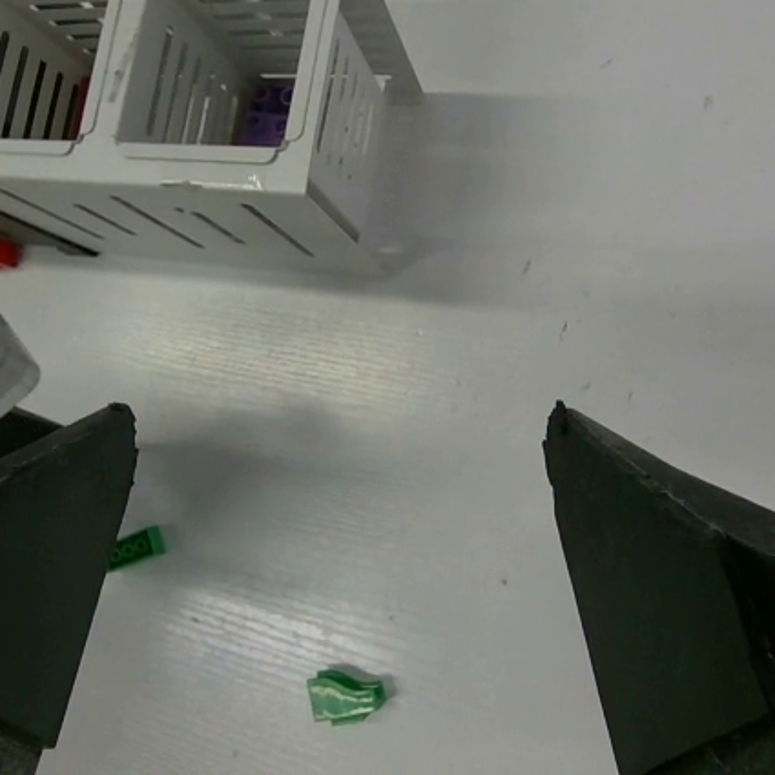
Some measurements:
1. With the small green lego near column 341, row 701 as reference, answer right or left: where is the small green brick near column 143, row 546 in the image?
left
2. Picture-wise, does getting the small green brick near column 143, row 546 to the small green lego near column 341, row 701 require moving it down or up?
down
